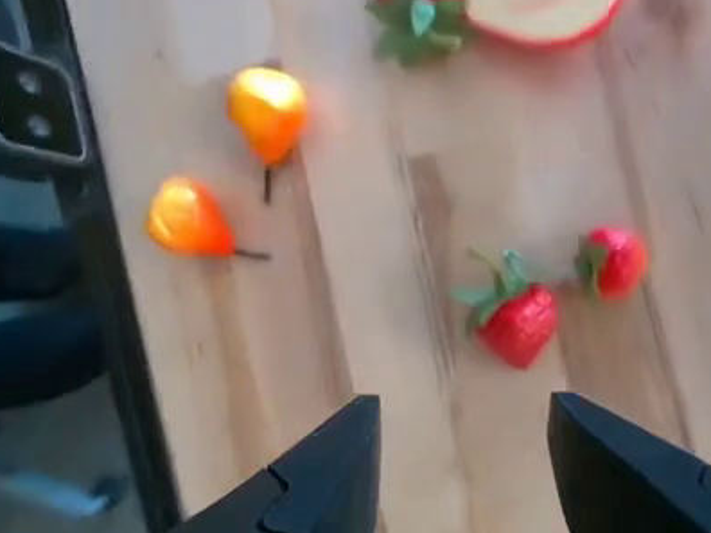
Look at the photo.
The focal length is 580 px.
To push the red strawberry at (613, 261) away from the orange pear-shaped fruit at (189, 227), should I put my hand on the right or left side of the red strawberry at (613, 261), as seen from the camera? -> Left
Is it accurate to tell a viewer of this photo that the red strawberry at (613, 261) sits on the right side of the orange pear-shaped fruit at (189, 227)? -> Yes
